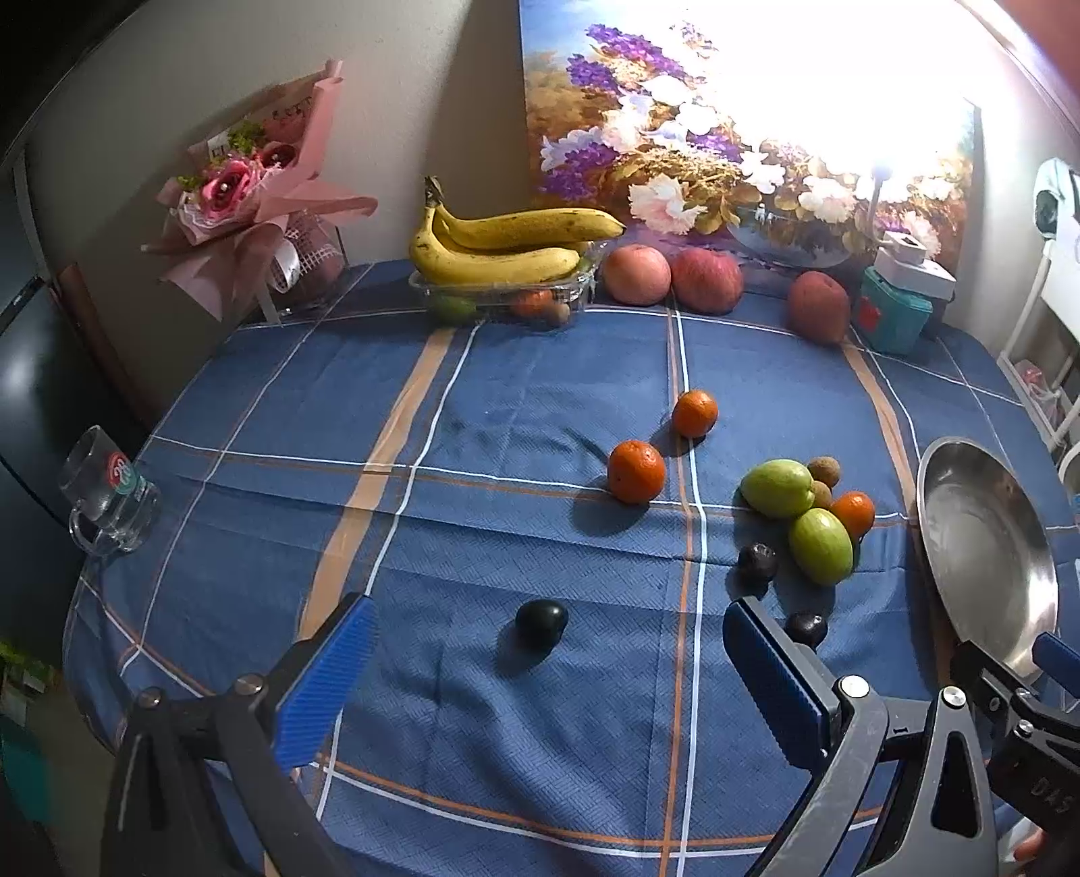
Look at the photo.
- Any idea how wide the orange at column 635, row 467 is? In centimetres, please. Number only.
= 3.6
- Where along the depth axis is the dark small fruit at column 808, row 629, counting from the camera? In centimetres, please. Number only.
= 19.1
